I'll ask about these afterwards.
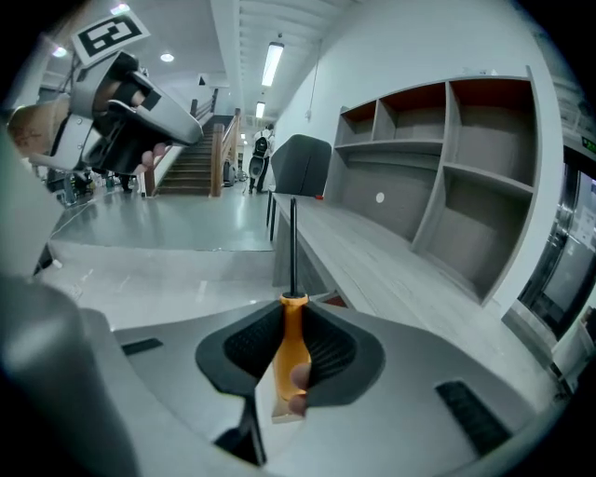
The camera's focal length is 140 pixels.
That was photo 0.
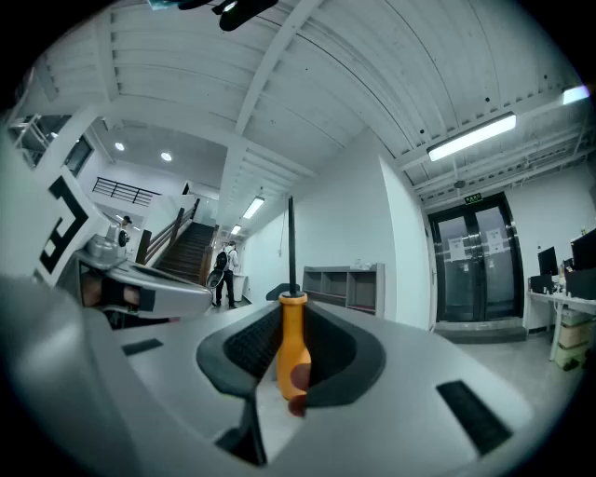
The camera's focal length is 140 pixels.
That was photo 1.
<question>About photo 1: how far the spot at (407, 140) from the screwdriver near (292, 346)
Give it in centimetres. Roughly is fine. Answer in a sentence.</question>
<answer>Measured in 3D, the distance from the spot at (407, 140) to the screwdriver near (292, 346) is 231 centimetres.</answer>
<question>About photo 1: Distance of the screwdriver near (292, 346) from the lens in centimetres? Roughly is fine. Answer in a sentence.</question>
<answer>The distance between the lens and the screwdriver near (292, 346) is 10 centimetres.</answer>
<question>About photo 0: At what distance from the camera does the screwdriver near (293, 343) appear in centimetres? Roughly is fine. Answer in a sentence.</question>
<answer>The z-distance from the camera to the screwdriver near (293, 343) is 10 centimetres.</answer>
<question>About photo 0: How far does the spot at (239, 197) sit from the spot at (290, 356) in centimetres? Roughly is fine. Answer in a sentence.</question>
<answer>The real-world distance between the spot at (290, 356) and the spot at (239, 197) is approximately 270 centimetres.</answer>
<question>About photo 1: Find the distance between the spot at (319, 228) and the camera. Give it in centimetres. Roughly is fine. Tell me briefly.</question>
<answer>The spot at (319, 228) is at a depth of 170 centimetres.</answer>
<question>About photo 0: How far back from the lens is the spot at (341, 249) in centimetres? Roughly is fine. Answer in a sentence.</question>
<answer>Along the camera's viewing axis, the spot at (341, 249) is 30 centimetres out.</answer>
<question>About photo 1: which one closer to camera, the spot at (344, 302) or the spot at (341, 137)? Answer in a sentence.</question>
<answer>The nearer to the camera, of the spot at (344, 302) and the spot at (341, 137), is the spot at (344, 302).</answer>
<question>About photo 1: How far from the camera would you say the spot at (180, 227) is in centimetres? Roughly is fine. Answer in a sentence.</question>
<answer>Along the camera's viewing axis, the spot at (180, 227) is 414 centimetres out.</answer>
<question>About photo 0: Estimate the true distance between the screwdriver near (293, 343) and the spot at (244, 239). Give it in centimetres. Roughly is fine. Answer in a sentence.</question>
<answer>A straight line from the screwdriver near (293, 343) to the spot at (244, 239) would be 110 centimetres long.</answer>
